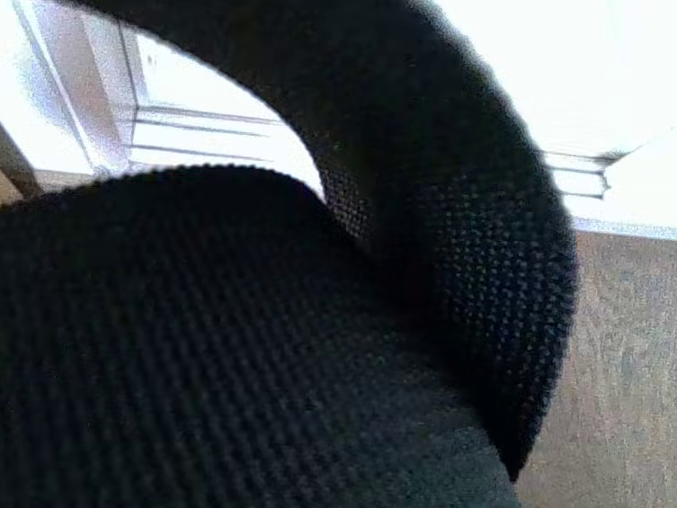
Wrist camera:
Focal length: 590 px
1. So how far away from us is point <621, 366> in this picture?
1.000 m
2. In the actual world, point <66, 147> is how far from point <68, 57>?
0.178 m
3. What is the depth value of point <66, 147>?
0.660 m
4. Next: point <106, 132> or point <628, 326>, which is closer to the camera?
point <106, 132>
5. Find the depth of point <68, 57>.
0.510 m
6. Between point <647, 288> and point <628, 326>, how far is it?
0.082 m
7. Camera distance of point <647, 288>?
1.055 m
